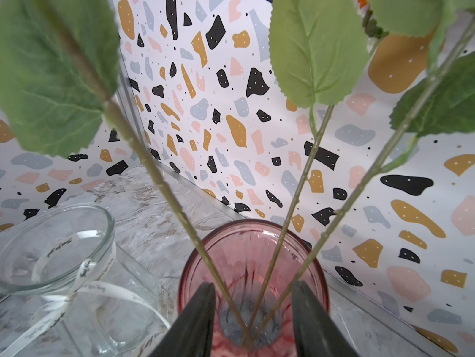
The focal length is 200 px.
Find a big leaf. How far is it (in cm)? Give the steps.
Position in the image: (316, 36)
Opposite edges: (270, 55), (366, 47)
Size in the image = √((366 − 270)² + (55 − 47)²) = 96 px
Physical size ≈ 6.7 cm
Distance = focal length × physical size ÷ size in the image = 200 × 6.7 ÷ 96 = 14.0 cm
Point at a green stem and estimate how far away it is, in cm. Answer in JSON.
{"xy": [277, 249], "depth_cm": 16.0}
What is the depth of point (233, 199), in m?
0.48
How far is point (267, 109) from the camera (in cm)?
31.9
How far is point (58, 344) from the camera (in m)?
0.27
